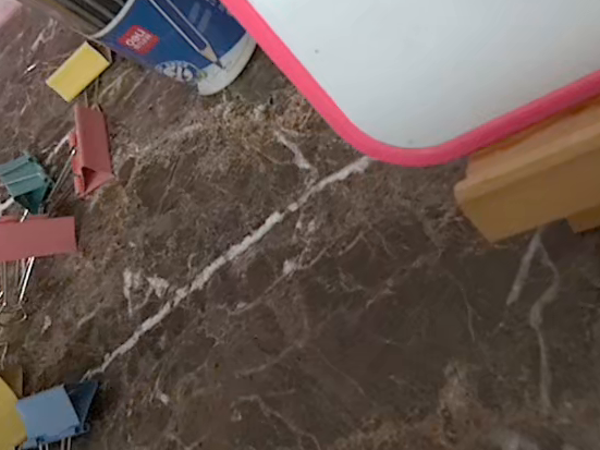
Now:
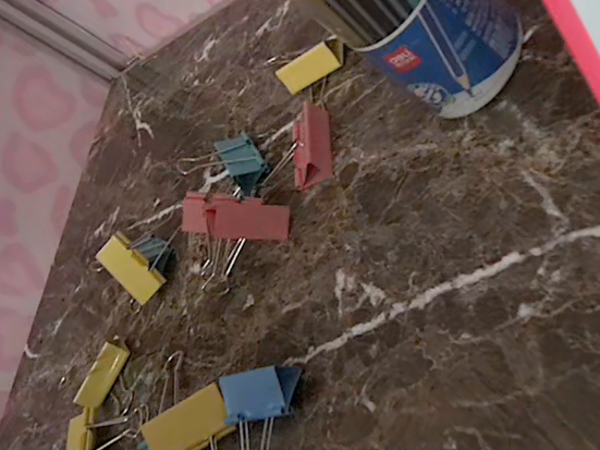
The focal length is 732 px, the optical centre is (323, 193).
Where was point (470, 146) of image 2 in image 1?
[230, 118]
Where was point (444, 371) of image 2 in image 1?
[226, 345]
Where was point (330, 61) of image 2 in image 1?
[98, 61]
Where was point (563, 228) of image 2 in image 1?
[313, 178]
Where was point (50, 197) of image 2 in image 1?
out of view
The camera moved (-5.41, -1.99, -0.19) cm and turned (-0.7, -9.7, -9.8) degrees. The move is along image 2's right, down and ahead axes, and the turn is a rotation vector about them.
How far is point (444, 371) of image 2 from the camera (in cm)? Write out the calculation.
Match in image 1: (226, 345)
Lens distortion: small, but non-square pixels can throw off triangulation
Estimated depth ≈ 33.6 cm
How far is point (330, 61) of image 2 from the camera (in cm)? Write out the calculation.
Match in image 1: (98, 61)
Lens distortion: small, but non-square pixels can throw off triangulation
Estimated depth ≈ 49.3 cm
